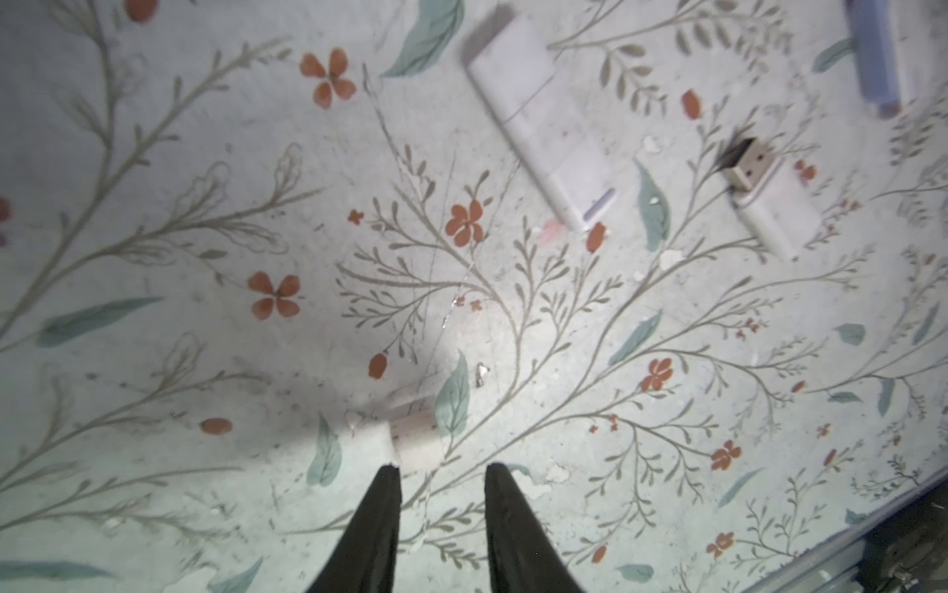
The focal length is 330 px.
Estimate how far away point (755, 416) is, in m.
0.16
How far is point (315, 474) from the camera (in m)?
0.11
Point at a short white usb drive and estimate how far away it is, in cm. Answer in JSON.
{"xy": [525, 91], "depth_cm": 9.3}
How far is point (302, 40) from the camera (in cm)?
7.9
